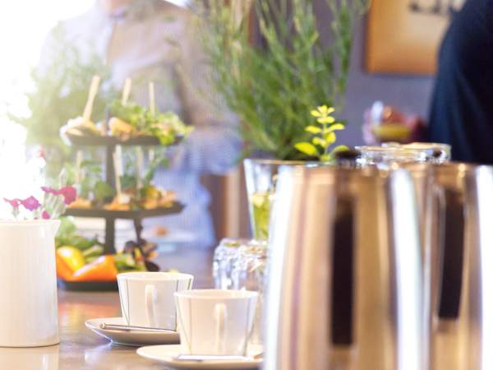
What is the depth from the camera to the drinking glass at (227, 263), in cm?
232.9
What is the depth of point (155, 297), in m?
1.854
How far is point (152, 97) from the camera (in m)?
2.690
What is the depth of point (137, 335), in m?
1.834
